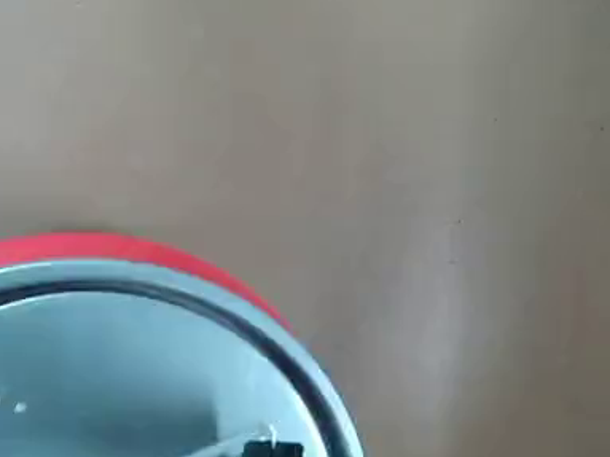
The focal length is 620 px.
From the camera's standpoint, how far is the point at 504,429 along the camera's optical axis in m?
0.446

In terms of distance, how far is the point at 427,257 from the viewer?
1.406 ft

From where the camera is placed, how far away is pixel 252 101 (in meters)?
0.390

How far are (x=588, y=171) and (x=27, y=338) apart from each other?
442 mm

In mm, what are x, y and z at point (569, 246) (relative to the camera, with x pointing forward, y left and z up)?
(472, -203, -14)

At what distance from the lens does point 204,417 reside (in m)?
0.171

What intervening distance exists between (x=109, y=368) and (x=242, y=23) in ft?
0.916

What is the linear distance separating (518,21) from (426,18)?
79 millimetres

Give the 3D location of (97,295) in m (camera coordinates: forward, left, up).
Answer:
(0.159, 0.054, -0.017)

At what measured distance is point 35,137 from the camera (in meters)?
0.345

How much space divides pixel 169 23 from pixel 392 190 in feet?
0.574

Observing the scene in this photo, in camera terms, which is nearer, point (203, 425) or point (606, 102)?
point (203, 425)

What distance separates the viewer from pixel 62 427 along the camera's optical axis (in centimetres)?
16.4

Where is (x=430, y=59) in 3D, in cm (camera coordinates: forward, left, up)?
(43.6, -8.7, 11.6)

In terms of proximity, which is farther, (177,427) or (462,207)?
(462,207)

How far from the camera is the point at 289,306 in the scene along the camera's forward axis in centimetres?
39.1

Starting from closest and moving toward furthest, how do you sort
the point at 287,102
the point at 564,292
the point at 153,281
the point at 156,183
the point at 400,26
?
the point at 153,281, the point at 156,183, the point at 287,102, the point at 400,26, the point at 564,292

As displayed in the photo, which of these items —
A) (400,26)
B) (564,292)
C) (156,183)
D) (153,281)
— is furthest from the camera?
(564,292)

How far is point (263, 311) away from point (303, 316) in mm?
229

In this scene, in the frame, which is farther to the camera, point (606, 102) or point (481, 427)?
point (606, 102)

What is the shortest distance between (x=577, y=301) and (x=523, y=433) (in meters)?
0.110

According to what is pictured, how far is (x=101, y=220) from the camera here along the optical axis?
35.4cm

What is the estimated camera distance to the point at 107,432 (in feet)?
0.546
